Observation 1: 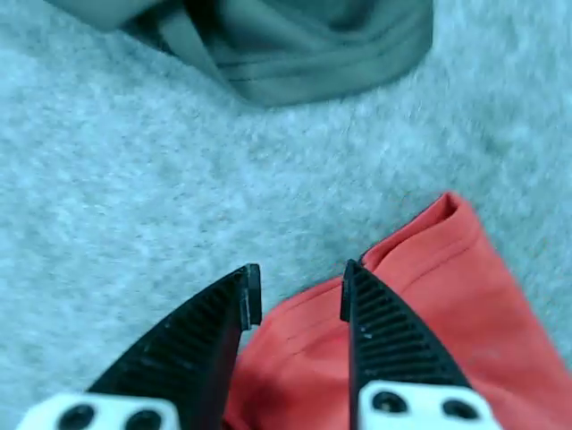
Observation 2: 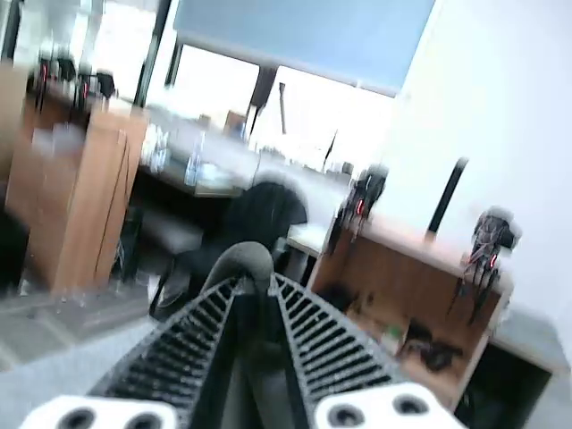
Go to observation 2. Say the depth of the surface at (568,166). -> Approximately 58.7 inches.
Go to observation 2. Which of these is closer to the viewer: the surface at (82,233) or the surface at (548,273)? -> The surface at (548,273).
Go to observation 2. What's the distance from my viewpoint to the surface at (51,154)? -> Approximately 71.5 inches.
